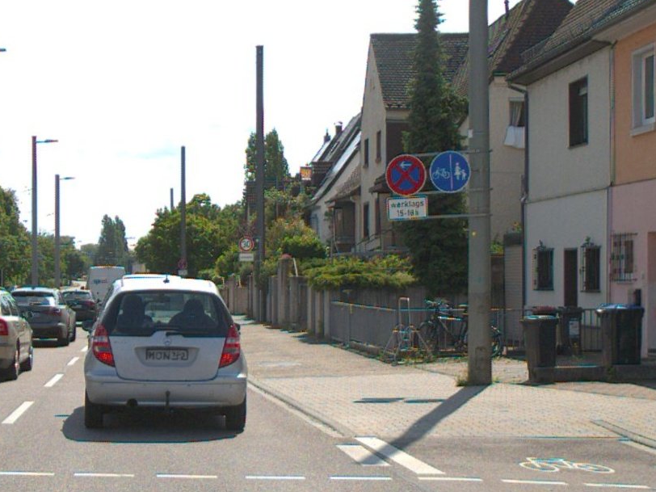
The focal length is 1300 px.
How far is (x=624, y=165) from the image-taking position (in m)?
26.5

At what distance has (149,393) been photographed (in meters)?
13.0

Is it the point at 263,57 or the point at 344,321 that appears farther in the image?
the point at 263,57

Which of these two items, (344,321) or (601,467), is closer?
(601,467)

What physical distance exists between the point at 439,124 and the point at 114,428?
22.8m

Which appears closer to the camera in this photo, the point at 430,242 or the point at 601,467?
the point at 601,467

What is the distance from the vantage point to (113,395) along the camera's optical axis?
13011 millimetres

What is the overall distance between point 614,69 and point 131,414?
1648cm

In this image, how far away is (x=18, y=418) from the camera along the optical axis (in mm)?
14587

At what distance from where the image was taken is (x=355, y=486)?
10.2 metres

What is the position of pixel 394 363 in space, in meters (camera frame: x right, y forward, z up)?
(1.25, 25.06, -2.13)

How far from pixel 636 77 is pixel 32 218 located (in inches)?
1771

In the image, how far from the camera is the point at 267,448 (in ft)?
40.7

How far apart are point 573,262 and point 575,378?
9804 millimetres

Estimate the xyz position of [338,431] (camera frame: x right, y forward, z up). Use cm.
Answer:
(12, 1414, -191)

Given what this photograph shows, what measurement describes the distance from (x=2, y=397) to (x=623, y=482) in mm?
9458

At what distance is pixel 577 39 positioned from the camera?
27657 mm

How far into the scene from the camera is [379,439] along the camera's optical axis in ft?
43.7

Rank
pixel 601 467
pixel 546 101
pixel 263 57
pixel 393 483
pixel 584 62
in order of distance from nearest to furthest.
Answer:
pixel 393 483 → pixel 601 467 → pixel 584 62 → pixel 546 101 → pixel 263 57

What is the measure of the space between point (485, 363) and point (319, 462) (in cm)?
1245

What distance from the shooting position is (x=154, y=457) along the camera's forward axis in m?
11.6

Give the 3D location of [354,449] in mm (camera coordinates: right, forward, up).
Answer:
(246, 12492, -1848)

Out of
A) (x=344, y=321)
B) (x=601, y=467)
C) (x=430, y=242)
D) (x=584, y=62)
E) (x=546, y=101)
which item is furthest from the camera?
(x=430, y=242)
